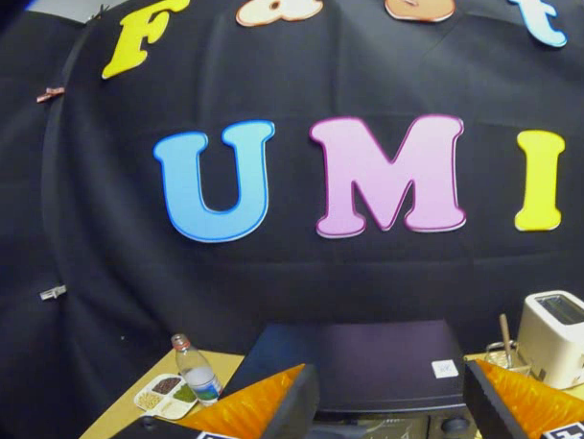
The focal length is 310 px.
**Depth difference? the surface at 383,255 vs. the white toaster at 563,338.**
14.9 in

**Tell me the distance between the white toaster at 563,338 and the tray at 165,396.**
33.8 in

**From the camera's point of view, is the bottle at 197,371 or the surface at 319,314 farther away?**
the surface at 319,314

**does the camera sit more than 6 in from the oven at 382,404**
yep

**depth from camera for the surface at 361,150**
27.1 in

